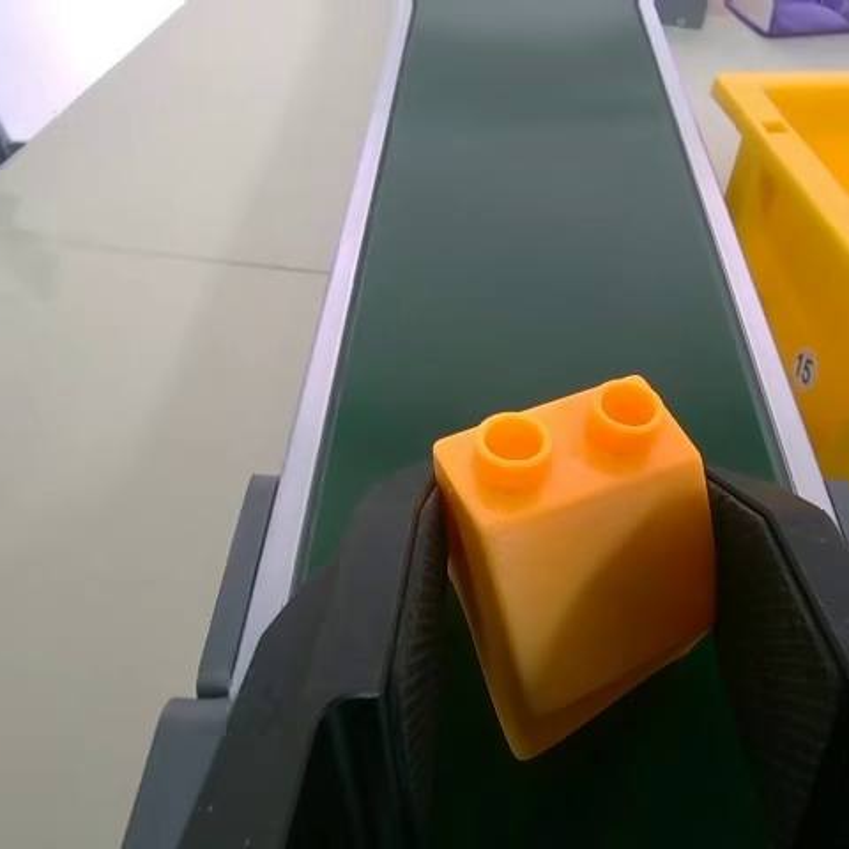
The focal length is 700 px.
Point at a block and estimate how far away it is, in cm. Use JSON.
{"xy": [575, 550], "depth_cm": 8.4}
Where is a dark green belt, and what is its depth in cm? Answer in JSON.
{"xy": [519, 213], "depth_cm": 16.8}
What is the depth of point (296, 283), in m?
0.259
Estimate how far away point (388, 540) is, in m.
0.080
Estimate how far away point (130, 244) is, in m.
0.274
